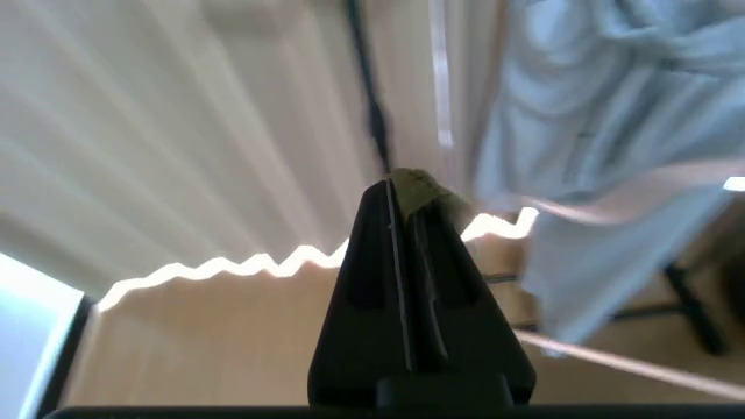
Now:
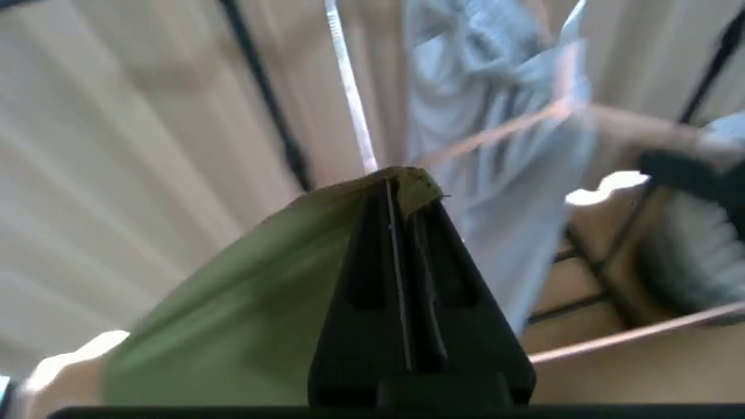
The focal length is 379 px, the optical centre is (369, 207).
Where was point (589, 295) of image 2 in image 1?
[665, 303]
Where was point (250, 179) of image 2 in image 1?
[317, 137]
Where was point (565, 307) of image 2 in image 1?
[632, 312]
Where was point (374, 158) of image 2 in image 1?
[450, 131]
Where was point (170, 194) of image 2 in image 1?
[236, 145]
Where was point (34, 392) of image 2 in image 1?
[101, 311]
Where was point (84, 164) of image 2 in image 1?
[157, 106]
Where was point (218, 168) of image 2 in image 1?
[286, 122]
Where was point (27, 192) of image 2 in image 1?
[104, 129]
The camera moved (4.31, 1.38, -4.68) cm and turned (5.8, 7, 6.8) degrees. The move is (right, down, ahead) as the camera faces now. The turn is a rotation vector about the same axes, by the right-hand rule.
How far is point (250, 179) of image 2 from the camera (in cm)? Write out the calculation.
In image 1: (317, 137)
Lens distortion: small
Corrected for the turn = (317, 137) rotated by (-5.8, -7, -6.8) degrees = (264, 184)
Shift in x = 264 − 250 = 14 px
Pixels from centre = 264 − 369 = -105 px
Depth = (focal length × move right − pixels from centre × move ahead) / shift = (379 × 4.31 − (-105) × (-4.68)) / 14 = (1633.49 − 491.4) / 14 = 1142.09 / 14 = 81.6 cm
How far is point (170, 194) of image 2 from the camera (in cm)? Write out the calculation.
In image 1: (236, 145)
Lens distortion: small
Corrected for the turn = (236, 145) rotated by (-5.8, -7, -6.8) degrees = (179, 201)
Shift in x = 179 − 170 = 9 px, too small to triangulate
Depth ≈ 80.1 cm
